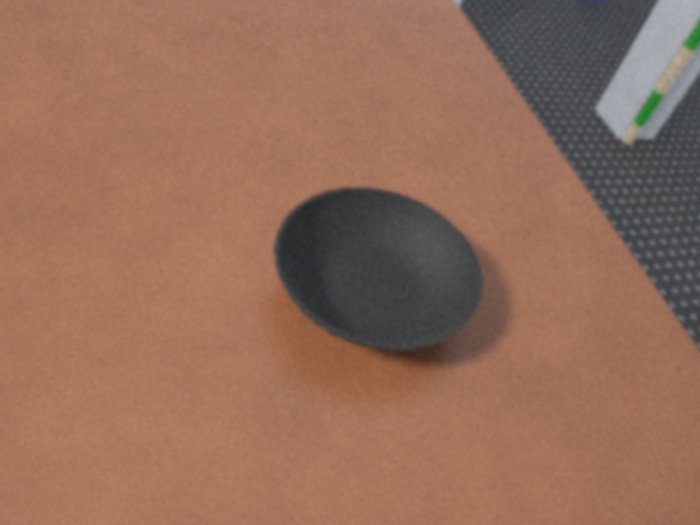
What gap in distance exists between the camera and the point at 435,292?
40.1 centimetres

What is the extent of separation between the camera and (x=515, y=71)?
2.417 m

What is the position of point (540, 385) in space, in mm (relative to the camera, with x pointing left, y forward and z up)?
(-130, 373, -84)

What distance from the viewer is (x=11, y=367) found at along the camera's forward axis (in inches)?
12.61

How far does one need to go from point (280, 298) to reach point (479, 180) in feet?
0.758

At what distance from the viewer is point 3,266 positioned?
1.190 ft

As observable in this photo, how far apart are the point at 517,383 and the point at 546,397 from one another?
0.068 ft

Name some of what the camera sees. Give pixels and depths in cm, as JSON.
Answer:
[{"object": "bowl", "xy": [377, 268], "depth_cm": 41.2}]

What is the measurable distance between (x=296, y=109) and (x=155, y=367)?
285 mm

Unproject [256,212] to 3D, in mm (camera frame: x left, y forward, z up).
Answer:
(69, 433, 37)

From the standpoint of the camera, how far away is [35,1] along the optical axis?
22.07 inches

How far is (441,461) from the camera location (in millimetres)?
324

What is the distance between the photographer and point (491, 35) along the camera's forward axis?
102.20 inches

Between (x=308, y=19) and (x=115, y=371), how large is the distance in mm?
462

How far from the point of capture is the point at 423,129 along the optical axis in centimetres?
54.7
